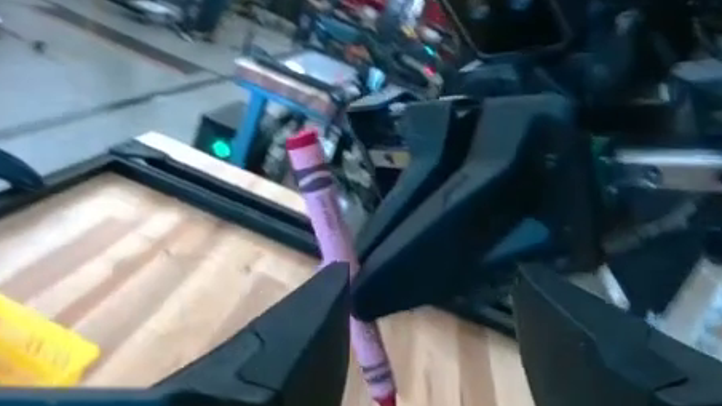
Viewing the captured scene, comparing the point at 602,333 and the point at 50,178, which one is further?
the point at 50,178

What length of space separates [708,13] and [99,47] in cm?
495.9

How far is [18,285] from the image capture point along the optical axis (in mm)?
460

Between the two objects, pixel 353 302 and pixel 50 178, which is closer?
pixel 353 302

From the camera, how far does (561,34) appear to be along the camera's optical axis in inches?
6.61

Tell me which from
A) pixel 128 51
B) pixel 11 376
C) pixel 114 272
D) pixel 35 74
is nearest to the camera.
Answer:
pixel 11 376

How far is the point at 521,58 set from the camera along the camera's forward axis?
7.26 inches

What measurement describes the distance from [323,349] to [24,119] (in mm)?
3243

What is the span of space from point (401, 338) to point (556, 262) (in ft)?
1.530

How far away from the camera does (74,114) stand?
3.048 metres

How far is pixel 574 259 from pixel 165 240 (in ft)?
1.749

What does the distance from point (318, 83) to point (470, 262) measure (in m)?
1.788

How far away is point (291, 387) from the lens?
0.061m

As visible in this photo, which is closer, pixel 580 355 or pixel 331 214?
pixel 580 355

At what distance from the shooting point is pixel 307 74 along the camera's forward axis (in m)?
1.963

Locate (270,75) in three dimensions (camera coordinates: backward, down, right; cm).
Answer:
(-173.0, -42.1, -29.6)

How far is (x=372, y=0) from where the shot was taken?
3327 millimetres

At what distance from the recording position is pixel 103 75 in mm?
3792

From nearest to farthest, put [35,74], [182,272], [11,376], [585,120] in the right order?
1. [585,120]
2. [11,376]
3. [182,272]
4. [35,74]

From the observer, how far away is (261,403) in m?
0.055

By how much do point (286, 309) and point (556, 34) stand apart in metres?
0.138

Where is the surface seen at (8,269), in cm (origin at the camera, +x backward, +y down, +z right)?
(-47.2, 5.8, -31.0)

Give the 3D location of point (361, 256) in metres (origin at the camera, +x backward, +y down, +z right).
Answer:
(-0.151, 0.015, 0.000)
